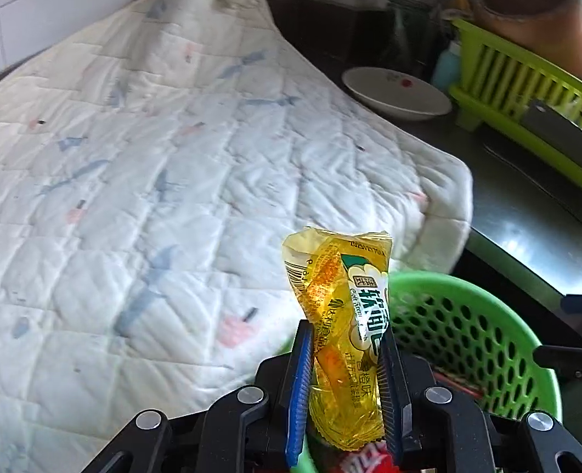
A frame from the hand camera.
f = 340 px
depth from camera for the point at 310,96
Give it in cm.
46.8 centimeters
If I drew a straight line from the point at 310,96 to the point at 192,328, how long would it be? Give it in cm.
37.2 centimeters
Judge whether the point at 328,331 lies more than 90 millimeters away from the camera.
yes
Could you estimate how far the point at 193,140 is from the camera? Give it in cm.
38.5 centimeters
